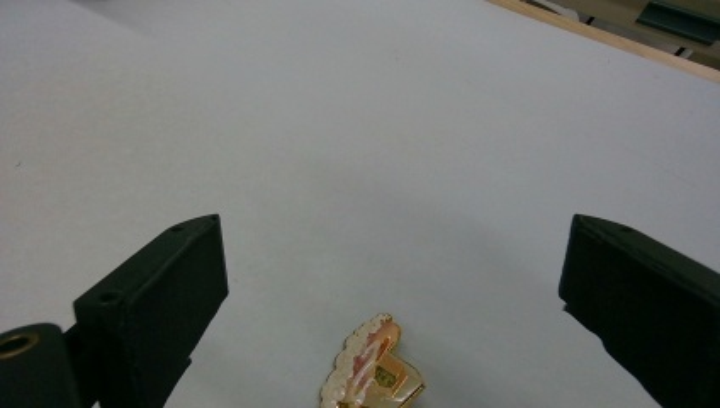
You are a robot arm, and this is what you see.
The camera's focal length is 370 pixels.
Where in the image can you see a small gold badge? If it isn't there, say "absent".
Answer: (374, 364)
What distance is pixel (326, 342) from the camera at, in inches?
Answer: 5.2
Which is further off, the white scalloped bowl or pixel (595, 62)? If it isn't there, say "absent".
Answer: absent
